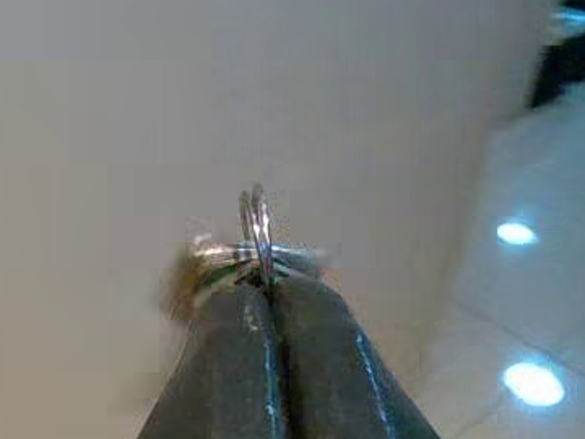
### Of the surface at (272, 308) and the surface at (213, 269), which one is farther from the camera?
surface at (213, 269)

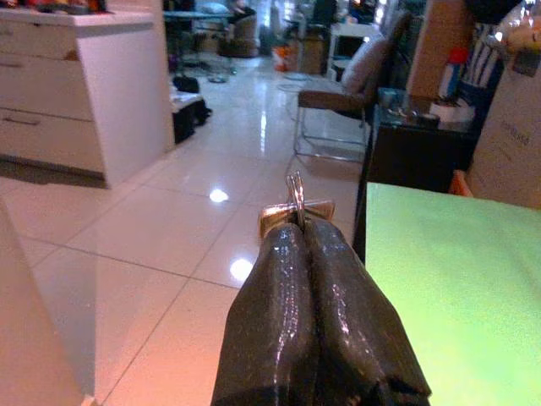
### Of the small metal key at (294, 206) and the surface at (154, 316), which one is farther from the camera?
surface at (154, 316)

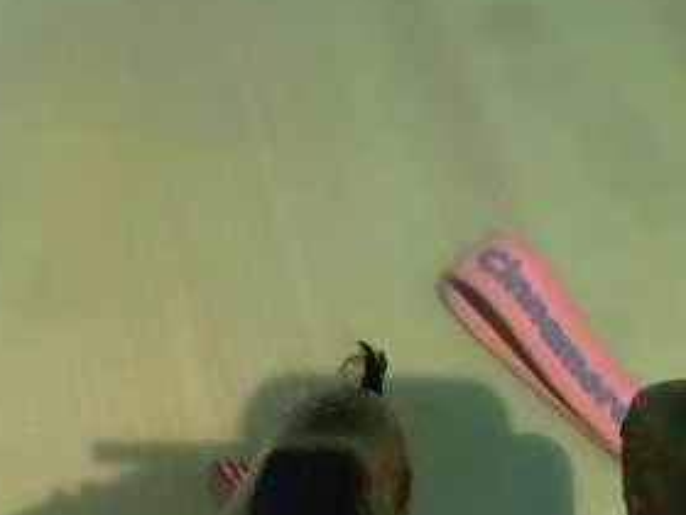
### Of the surface at (640, 499) and the surface at (354, 158), which one is farther from the camera?
surface at (354, 158)

